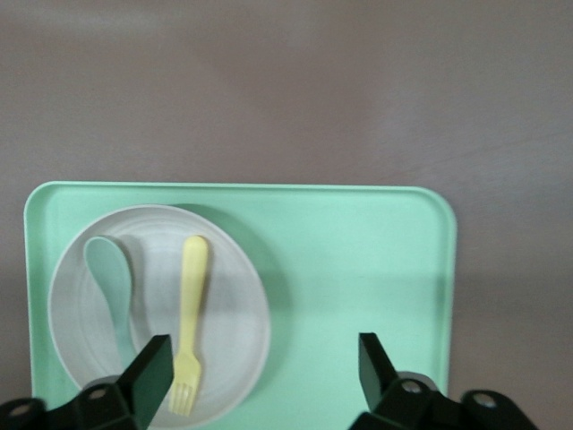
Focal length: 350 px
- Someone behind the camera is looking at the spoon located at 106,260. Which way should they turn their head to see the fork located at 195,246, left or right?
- Right
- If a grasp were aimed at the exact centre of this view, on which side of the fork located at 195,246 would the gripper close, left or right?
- Right
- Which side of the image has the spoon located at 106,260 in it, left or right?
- Left
